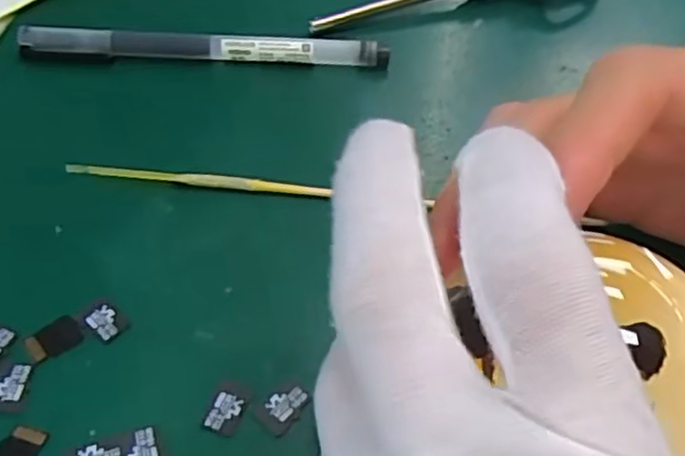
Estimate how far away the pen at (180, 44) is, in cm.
27.6
